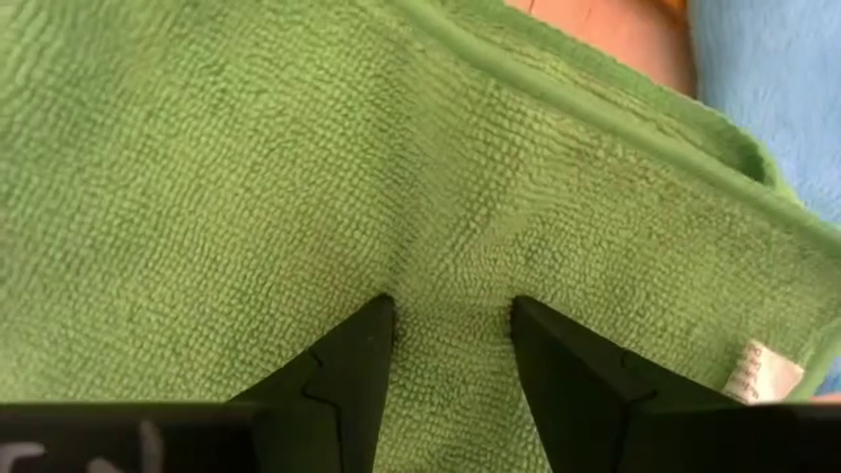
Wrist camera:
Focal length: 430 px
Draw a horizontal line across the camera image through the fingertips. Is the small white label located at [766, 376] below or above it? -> Below.
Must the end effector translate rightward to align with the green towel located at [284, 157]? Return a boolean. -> False
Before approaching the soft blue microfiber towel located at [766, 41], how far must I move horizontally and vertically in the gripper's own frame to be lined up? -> 7.4 cm to the right; 6.4 cm up.
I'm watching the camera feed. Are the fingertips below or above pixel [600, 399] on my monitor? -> Above.
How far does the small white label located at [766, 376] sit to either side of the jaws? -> 7.9 cm to the right.
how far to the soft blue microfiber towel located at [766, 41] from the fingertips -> About 10.0 cm.
